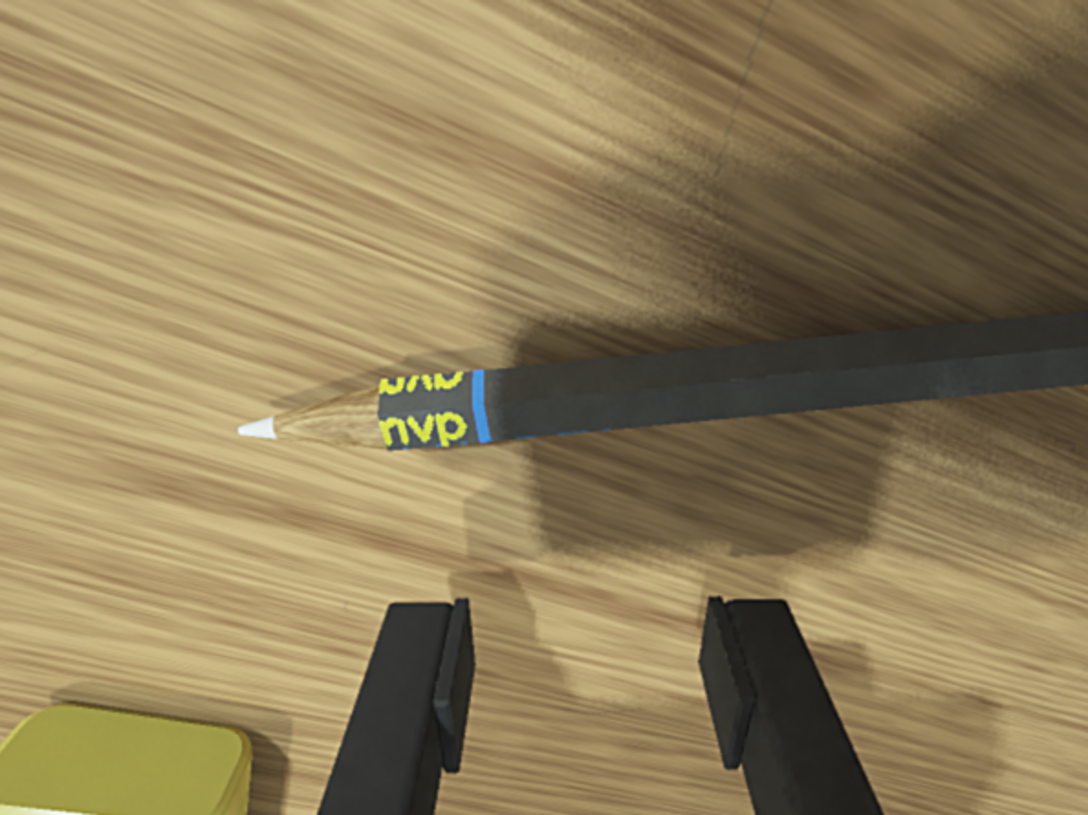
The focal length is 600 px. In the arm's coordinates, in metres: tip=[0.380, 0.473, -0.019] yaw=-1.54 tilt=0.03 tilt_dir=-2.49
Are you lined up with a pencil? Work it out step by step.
Pencil: at (733, 381)
Going straight down, the gripper lands at: (582, 547)
Offset right in the picture: about 0.017 m
Offset up in the picture: about 0.035 m
Picture right, in the arm's axes = (cos(yaw), sin(yaw)) = (cos(-1.54), sin(-1.54)) = (0.031, -1.000)
Picture up, in the arm's axes = (-sin(yaw), cos(yaw)) = (1.000, 0.031)
Move = offset right * picture right + offset up * picture up = 0.017 * (0.031, -1.000) + 0.035 * (1.000, 0.031) = (0.036, -0.016) m
Target = tip + move = (0.380, 0.473) + (0.036, -0.016) = (0.416, 0.457) m
Length of the move = sqrt(0.036^2 + (-0.016)^2) = 0.039 m
Lined up (within 0.02 m)? 0.039 >= 0.02, so no
